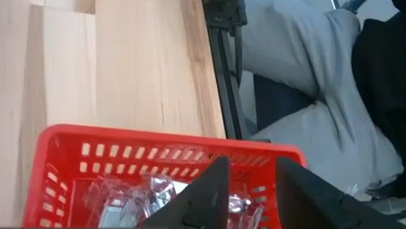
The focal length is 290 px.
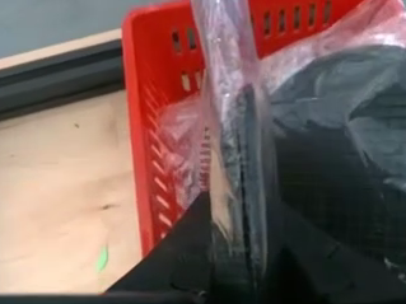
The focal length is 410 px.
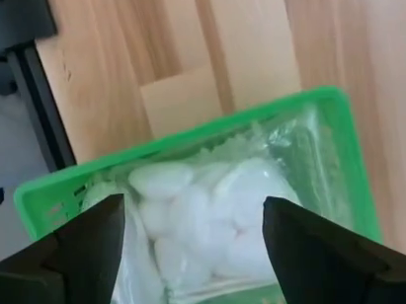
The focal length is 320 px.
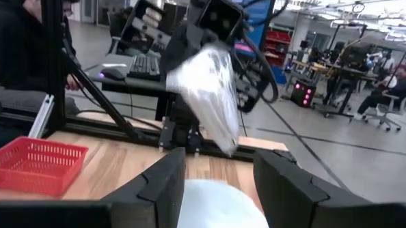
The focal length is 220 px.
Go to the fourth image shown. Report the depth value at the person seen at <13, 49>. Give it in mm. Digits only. 1084
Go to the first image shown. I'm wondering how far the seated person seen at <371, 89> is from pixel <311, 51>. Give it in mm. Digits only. 156
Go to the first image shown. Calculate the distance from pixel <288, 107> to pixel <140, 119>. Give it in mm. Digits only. 539
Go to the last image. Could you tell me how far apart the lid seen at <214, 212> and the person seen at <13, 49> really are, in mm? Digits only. 1360
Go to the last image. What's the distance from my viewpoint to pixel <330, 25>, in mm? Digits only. 4898
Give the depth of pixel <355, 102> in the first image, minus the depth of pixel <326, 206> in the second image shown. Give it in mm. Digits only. 490
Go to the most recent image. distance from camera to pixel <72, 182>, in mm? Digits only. 469
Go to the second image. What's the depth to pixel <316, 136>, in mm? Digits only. 119
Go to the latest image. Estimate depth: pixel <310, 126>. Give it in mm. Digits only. 3816
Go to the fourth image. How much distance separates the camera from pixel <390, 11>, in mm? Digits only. 4451
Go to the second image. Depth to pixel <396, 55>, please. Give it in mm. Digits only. 124
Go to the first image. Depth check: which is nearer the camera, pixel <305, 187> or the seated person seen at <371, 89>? pixel <305, 187>
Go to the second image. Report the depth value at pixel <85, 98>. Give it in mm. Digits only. 226
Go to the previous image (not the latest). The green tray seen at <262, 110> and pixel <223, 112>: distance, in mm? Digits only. 60
